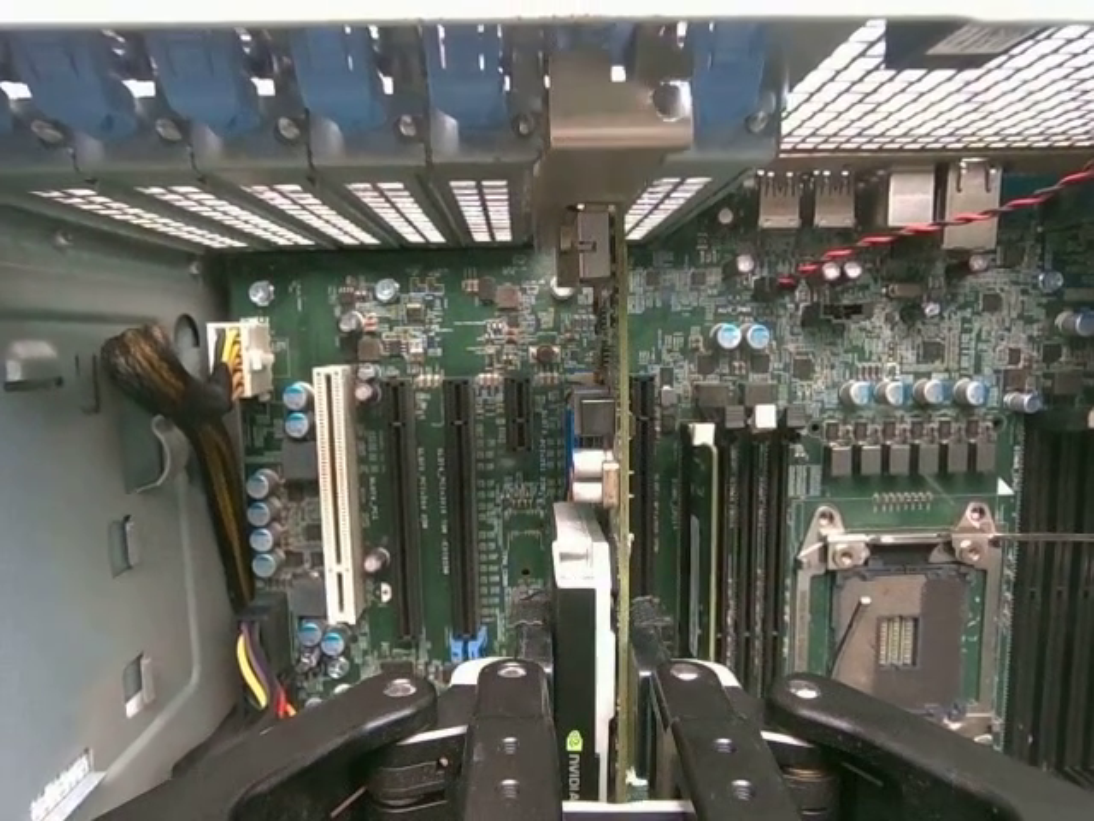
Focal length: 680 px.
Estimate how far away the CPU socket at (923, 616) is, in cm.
25.7
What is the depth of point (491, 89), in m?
0.106
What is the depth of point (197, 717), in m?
0.209
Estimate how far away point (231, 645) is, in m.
0.235
